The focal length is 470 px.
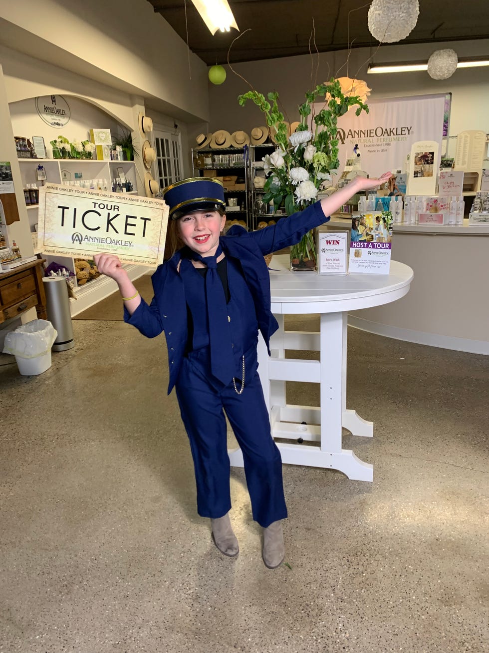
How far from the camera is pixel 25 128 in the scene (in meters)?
4.71

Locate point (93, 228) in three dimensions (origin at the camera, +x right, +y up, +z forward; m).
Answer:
(-0.42, 0.27, 1.31)

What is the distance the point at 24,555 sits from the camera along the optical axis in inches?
74.4

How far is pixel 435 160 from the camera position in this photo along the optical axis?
466 centimetres

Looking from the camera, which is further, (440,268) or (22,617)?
(440,268)

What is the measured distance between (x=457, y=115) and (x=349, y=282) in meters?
8.49

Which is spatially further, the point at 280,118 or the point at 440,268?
the point at 440,268

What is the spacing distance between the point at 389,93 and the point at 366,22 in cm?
162

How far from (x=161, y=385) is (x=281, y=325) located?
1.27 metres

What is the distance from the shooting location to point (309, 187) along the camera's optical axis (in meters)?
2.03

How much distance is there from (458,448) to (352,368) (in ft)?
3.73

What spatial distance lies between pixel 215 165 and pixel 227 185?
1.42 feet

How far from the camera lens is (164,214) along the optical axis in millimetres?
1329

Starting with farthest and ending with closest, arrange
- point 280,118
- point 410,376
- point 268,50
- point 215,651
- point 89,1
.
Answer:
point 268,50
point 89,1
point 410,376
point 280,118
point 215,651

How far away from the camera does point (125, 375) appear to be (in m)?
3.56

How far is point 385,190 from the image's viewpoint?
167 inches

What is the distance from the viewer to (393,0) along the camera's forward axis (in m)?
4.29

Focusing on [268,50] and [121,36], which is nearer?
[121,36]

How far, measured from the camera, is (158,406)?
10.0 ft

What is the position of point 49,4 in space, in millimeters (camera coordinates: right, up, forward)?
(-1630, 2685, 3908)

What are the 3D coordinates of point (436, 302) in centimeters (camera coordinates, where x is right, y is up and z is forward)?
(156, 19, 380)

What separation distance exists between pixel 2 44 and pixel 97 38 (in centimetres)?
107

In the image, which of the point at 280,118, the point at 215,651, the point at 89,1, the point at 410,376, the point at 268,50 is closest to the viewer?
the point at 215,651
